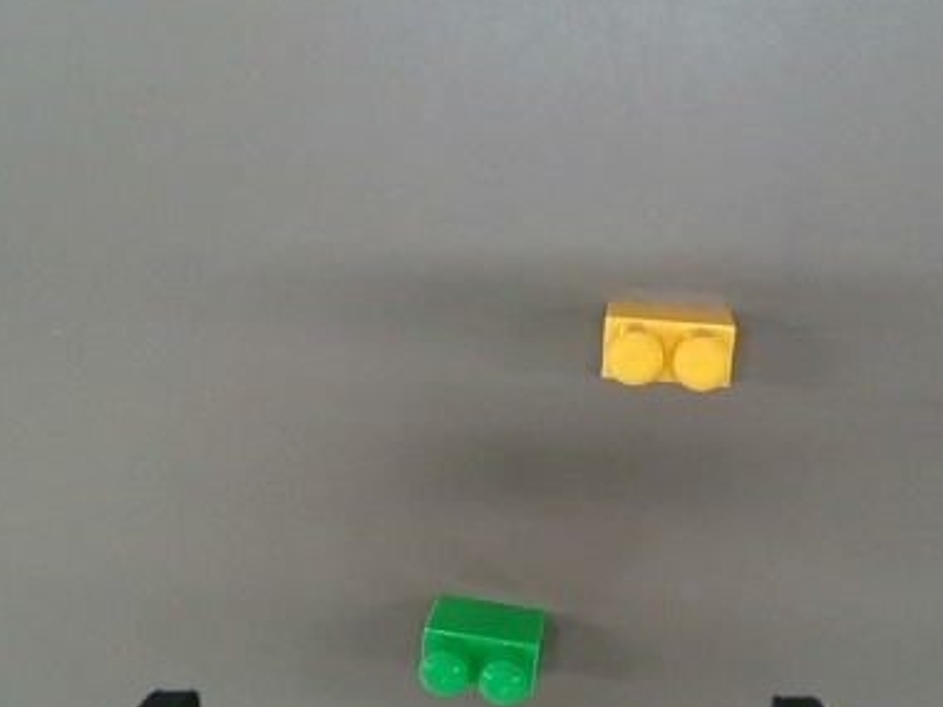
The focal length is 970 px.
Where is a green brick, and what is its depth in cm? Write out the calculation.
Location: (485, 648)
Edges: (423, 641), (538, 660)
Apparent size = √((538 − 423)² + (660 − 641)²) = 117 px
Actual size ≈ 6.2 cm
Depth = focal length × actual size / apparent size = 970 × 6.2 / 117 = 51.4 cm
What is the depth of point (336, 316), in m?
0.514
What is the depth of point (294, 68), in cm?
48.2
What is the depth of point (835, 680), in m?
0.544
